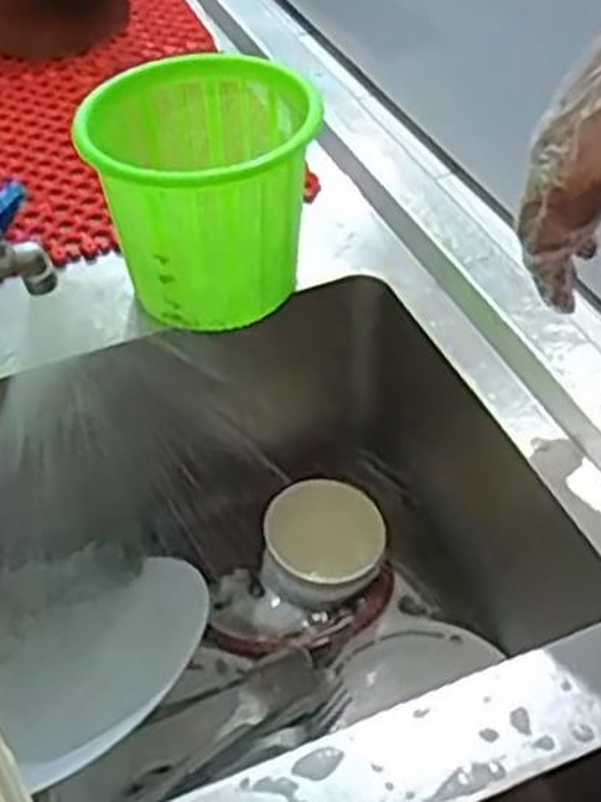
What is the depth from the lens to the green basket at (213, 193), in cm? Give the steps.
Edge pixels: (201, 54), (201, 333)
Actual size parallel to the image plane ≈ 19.7 cm
Size in pixels = 333 − 54 = 279 px
Focal length ≈ 980 px
Distance = focal length × actual size / size in pixels = 980 × 19.7 / 279 = 69.2 cm
